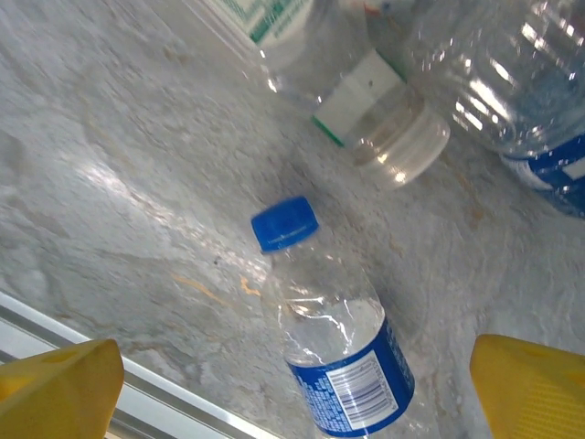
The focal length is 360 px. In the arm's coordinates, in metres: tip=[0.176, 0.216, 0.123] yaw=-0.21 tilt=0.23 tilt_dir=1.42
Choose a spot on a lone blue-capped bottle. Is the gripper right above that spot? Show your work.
Lone blue-capped bottle: pixel (333, 339)
Spot straight below the gripper: (298, 244)
Error right in the image ≈ 0.015 m
Error up in the image ≈ -0.032 m
Image right, in the arm's axes = (cos(yaw), sin(yaw)) = (cos(-0.21), sin(-0.21)) = (0.978, -0.208)
Image up, in the arm's axes = (-sin(yaw), cos(yaw)) = (0.208, 0.978)
Move = error right × image right + error up × image up = 0.015 × (0.978, -0.208) + (-0.032) × (0.208, 0.978) = (0.008, -0.034) m
New position = tip + move = (0.176, 0.216) + (0.008, -0.034) = (0.184, 0.182) m
Length of the move = √(0.008² + (-0.034)²) = 0.035 m
Lined up (within 0.02 m)? 0.035 ≥ 0.02, so no
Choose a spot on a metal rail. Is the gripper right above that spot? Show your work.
Metal rail: pixel (137, 402)
Spot straight below the gripper: (298, 244)
Error right in the image ≈ -0.104 m
Error up in the image ≈ -0.104 m
Image right, in the arm's axes = (cos(yaw), sin(yaw)) = (cos(-0.21), sin(-0.21)) = (0.978, -0.208)
Image up, in the arm's axes = (-sin(yaw), cos(yaw)) = (0.208, 0.978)
Move = error right × image right + error up × image up = -0.104 × (0.978, -0.208) + (-0.104) × (0.208, 0.978) = (-0.123, -0.080) m
New position = tip + move = (0.176, 0.216) + (-0.123, -0.080) = (0.053, 0.136) m
Length of the move = √((-0.123)² + (-0.080)²) = 0.147 m
Lined up (within 0.02 m)? 0.147 ≥ 0.02, so no
